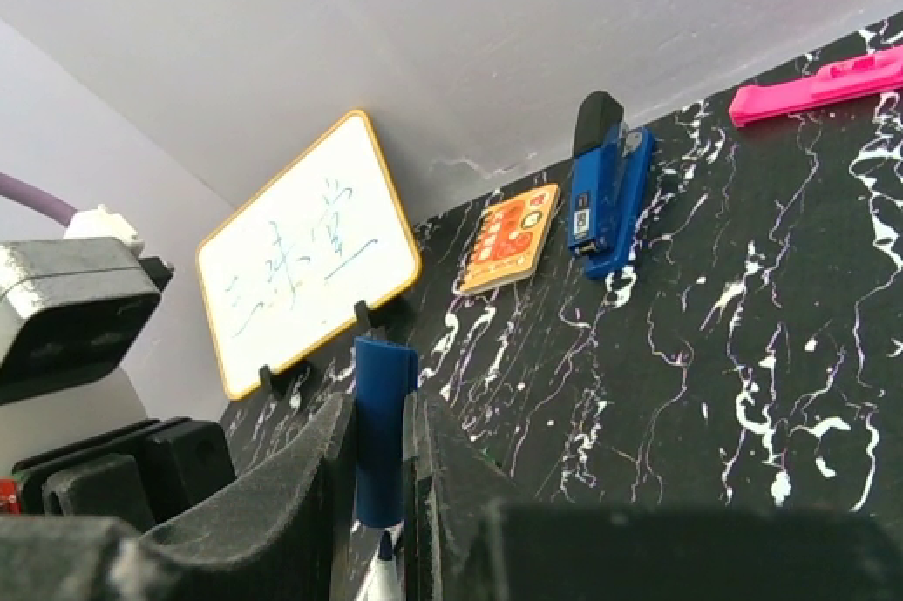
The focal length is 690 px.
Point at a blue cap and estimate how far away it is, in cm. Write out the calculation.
Pixel: (382, 375)
Edge pixels: (386, 342), (386, 528)
Apparent size = 528 - 342 = 186 px
True size ≈ 4.1 cm
Distance from the camera = focal length · true size / apparent size = 690 · 4.1 / 186 = 15.2 cm
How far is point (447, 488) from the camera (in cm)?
8.9
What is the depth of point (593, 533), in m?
0.033
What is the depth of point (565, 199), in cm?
58.5
